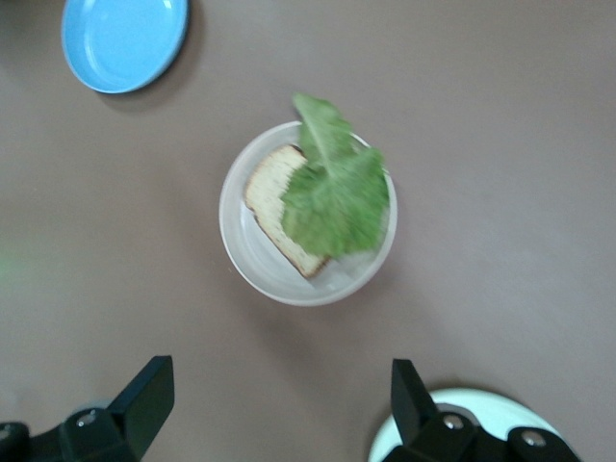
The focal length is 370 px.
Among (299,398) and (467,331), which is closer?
(467,331)

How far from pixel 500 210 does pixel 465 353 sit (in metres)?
0.15

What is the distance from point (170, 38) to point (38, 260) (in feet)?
1.21

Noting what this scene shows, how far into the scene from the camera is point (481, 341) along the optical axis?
36.6cm

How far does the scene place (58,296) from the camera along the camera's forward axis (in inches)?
20.74

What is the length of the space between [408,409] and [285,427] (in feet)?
1.14

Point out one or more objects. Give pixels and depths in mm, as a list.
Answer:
- mint green plate (498,411): 344 mm
- green lettuce leaf (337,197): 347 mm
- beige plate (245,260): 426 mm

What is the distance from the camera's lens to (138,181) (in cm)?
49.5

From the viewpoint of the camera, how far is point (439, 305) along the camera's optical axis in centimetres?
38.0

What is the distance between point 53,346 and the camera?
526 mm

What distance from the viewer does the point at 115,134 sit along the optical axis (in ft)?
1.67

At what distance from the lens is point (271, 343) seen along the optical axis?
431 mm

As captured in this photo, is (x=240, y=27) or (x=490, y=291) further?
(x=240, y=27)

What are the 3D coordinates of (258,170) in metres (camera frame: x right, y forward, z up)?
(-0.059, 0.425, 0.071)

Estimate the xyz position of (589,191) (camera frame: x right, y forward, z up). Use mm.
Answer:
(262, 346, 39)

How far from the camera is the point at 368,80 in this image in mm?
410

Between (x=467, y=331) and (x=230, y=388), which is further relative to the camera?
(x=230, y=388)

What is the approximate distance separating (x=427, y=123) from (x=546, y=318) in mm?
224
